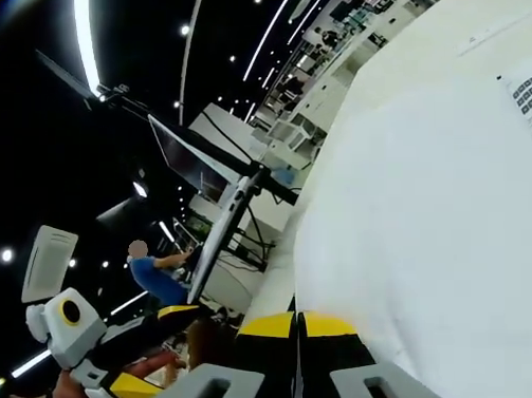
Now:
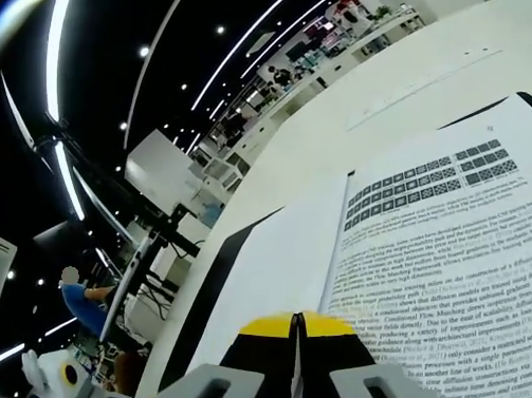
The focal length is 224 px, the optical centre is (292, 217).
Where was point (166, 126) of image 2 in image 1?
[220, 98]
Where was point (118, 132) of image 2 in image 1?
[173, 110]
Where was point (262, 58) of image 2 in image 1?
[305, 23]
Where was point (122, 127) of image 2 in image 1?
[175, 105]
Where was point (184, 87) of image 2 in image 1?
[232, 58]
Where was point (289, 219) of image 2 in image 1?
[444, 122]
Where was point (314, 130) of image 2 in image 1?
[414, 61]
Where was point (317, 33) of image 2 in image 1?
out of view
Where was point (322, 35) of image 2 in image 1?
out of view
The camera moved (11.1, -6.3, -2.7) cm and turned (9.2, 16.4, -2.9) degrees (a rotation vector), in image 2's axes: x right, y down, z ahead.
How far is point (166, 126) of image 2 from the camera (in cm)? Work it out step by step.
Match in image 1: (220, 98)
Lens distortion: too large to triangulate
Estimated depth ≈ 449.4 cm
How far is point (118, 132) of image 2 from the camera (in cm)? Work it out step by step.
Match in image 1: (173, 110)
Lens distortion: too large to triangulate
Estimated depth ≈ 305.0 cm
